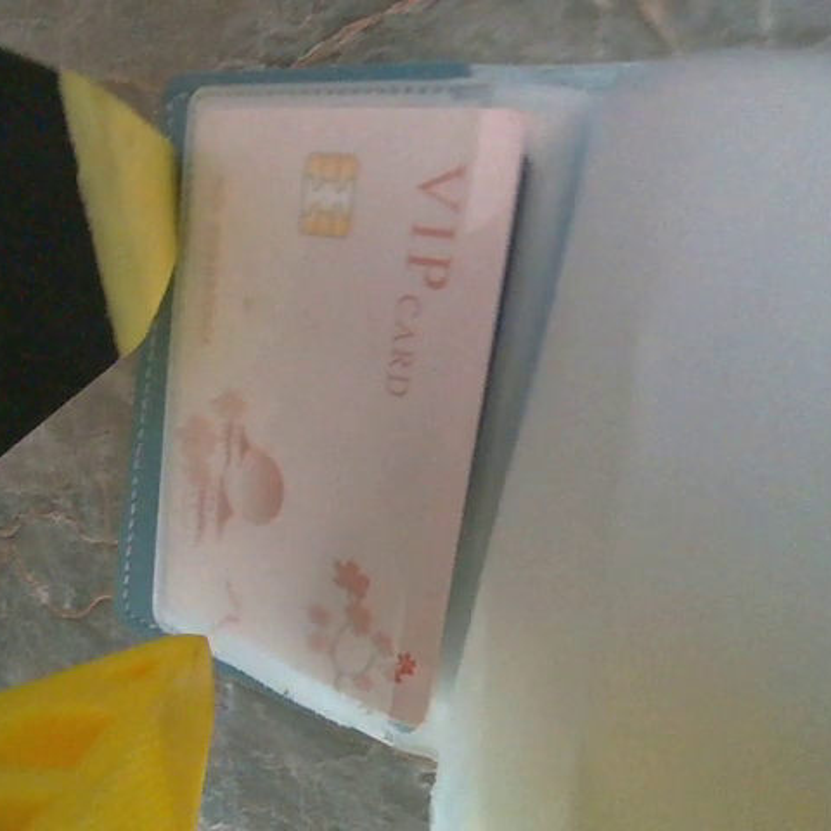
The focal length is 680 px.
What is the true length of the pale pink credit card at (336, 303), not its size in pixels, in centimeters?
9.0
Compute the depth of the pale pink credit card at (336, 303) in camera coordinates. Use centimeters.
9.6
